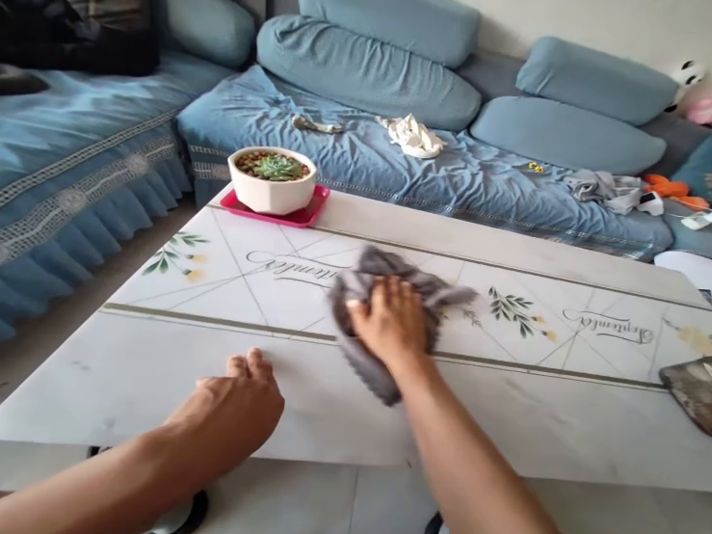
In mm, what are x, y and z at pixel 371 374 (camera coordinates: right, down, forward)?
(23, 187, 403)

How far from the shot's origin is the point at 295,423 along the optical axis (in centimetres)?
35.5

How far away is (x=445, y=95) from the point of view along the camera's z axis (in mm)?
1112

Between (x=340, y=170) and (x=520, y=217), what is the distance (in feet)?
2.135

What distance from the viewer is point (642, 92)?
1034mm

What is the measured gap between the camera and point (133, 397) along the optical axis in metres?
0.364

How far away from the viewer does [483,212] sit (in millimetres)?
982

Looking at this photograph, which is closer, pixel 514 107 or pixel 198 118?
pixel 198 118

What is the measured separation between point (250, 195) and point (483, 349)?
50.7 centimetres

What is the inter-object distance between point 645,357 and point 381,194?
862 millimetres

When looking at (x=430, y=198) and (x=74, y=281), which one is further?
(x=430, y=198)

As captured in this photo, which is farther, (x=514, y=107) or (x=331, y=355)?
(x=514, y=107)

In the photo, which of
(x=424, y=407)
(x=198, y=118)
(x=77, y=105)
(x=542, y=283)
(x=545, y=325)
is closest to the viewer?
(x=424, y=407)

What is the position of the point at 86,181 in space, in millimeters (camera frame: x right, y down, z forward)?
(-590, -252, 727)

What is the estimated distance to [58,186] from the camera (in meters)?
0.677

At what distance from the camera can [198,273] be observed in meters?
0.476

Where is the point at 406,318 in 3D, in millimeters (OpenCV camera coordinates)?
(76, 100, 438)

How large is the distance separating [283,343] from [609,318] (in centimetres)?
64.8

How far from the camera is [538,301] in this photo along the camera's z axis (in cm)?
57.0

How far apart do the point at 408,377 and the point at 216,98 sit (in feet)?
3.815

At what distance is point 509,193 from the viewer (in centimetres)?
96.4

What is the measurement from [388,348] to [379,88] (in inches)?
48.89

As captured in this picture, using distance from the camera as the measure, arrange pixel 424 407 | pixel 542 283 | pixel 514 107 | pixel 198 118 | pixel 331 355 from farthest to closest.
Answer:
pixel 514 107 > pixel 198 118 > pixel 542 283 > pixel 331 355 > pixel 424 407
